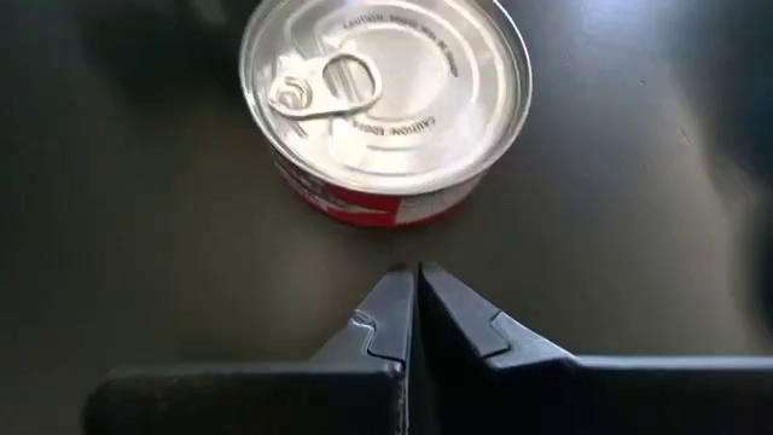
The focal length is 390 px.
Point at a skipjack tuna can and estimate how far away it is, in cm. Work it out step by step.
Position in the image: (388, 82)
Edge pixels: (253, 113), (527, 113)
Apparent size = 527 − 253 = 274 px
Physical size ≈ 7.8 cm
Distance = focal length × physical size ÷ apparent size = 390 × 7.8 ÷ 274 = 11.1 cm
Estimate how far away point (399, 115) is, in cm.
11.0
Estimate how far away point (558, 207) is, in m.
0.146
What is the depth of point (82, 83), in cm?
14.8
